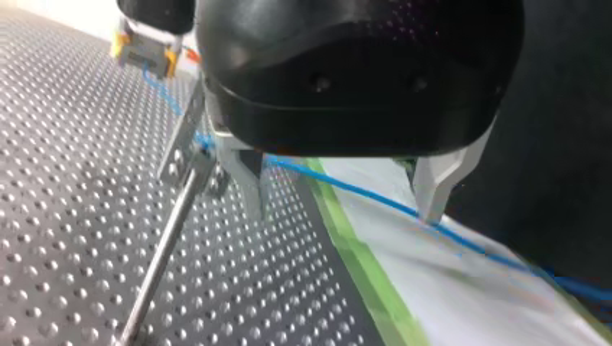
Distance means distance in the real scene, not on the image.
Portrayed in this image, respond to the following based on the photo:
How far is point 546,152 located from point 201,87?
69.4 centimetres

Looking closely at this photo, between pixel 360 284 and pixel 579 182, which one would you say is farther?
pixel 579 182

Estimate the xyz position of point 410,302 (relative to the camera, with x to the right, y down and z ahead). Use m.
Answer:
(0.097, 0.113, 0.428)

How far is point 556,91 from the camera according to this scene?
70.9cm

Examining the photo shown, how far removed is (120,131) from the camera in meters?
0.469

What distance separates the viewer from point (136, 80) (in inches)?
25.14

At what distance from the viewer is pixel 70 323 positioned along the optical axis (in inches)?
9.42

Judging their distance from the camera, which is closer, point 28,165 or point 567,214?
point 28,165

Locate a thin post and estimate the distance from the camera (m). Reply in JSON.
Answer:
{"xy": [162, 253], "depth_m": 0.223}

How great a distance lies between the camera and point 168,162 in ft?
0.665

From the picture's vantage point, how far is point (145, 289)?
231mm

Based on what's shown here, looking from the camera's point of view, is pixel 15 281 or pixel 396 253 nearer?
pixel 15 281

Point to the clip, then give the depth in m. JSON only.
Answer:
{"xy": [189, 136], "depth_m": 0.199}

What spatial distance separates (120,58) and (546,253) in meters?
0.710

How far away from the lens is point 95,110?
1.598 feet

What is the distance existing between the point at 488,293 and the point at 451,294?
0.088 m

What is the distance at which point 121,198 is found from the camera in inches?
14.28

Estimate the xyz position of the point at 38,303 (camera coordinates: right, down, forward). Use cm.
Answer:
(-14.9, 6.4, 24.1)

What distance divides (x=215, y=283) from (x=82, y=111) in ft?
0.896

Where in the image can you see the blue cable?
(347, 188)
